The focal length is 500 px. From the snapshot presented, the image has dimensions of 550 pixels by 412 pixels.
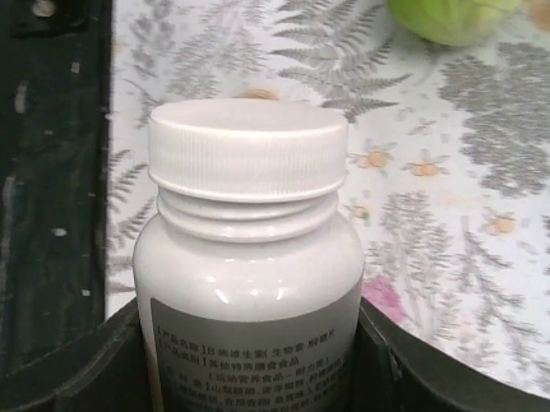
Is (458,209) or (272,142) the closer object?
(272,142)

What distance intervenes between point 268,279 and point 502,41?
0.377 meters

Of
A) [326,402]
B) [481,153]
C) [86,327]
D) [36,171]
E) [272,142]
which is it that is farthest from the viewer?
[36,171]

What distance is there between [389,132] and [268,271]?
298mm

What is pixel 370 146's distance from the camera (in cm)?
36.6

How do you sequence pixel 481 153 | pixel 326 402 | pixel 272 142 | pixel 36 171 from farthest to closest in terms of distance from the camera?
pixel 36 171, pixel 481 153, pixel 326 402, pixel 272 142

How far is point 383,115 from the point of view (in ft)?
1.232

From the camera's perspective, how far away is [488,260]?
12.79 inches

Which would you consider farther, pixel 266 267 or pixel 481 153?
pixel 481 153

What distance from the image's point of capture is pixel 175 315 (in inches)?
3.67

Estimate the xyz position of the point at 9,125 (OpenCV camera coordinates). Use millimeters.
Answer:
(-215, -65, 400)

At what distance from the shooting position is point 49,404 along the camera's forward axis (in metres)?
0.065

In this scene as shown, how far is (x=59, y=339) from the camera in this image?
32.7 cm

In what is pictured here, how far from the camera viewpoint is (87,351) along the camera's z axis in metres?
0.094

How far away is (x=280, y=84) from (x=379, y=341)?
31.6 centimetres

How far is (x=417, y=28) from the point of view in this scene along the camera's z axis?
1.195ft

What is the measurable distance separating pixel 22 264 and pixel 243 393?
30.8 cm

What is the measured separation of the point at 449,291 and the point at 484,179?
0.278ft

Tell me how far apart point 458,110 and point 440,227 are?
0.308ft

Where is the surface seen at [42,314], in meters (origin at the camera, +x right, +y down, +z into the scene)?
(-0.160, 0.075, 0.334)

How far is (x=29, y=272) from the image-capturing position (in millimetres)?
348

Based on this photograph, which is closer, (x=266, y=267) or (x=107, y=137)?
(x=266, y=267)

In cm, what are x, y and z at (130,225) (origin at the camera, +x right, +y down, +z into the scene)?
(-10.3, 1.4, 35.4)
